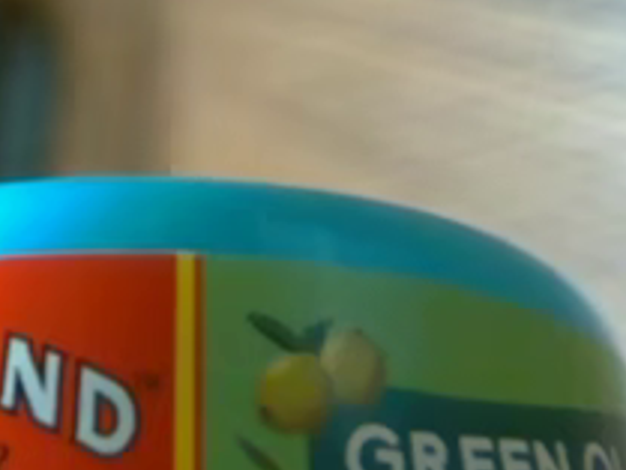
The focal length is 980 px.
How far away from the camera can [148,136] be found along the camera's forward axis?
0.340 meters

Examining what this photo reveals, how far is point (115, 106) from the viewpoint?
372 millimetres

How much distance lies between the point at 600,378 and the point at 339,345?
0.063 feet

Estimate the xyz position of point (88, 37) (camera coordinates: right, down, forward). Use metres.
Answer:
(-0.097, -0.085, 0.404)

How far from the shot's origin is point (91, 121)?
39.6cm

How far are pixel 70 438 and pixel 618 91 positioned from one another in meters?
0.142

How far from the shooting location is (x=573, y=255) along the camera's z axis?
17.7cm

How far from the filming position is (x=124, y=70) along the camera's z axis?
365 mm

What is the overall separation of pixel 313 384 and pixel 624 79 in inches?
5.26

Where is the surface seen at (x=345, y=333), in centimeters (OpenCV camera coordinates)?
(0.1, 0.5, 5.1)

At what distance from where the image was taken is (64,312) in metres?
0.048

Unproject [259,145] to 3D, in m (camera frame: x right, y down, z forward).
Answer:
(-0.016, -0.025, 0.271)

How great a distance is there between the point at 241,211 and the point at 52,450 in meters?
0.015

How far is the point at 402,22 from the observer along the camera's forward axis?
219mm

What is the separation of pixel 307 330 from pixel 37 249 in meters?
0.014

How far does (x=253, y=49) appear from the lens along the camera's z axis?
27.7cm

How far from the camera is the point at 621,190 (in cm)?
16.8
